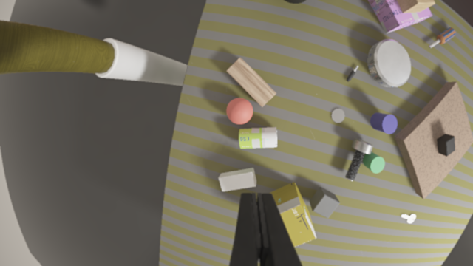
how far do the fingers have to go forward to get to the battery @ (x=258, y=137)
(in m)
0.221
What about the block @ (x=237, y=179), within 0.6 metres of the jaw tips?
Yes.
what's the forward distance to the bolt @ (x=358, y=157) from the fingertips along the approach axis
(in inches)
7.7
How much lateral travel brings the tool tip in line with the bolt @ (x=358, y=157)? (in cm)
right by 19.8
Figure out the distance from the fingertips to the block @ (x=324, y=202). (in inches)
10.9
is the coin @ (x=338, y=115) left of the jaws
No.
